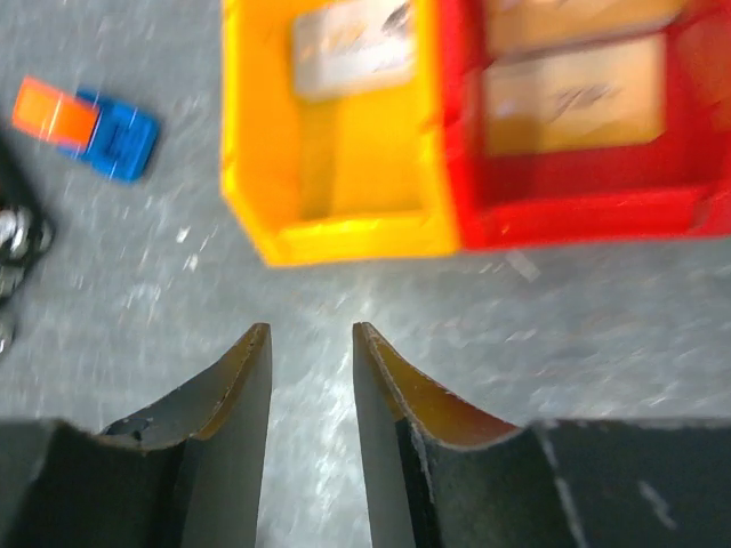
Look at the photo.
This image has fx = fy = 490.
In the comparison between the point at 561,38 and the point at 302,65, the closer to the camera is the point at 561,38.
Seen from the camera, the point at 643,267 lies at a depth of 0.27 metres.
The estimated distance from the point at 118,399 to the point at 227,365 is 0.34 metres.
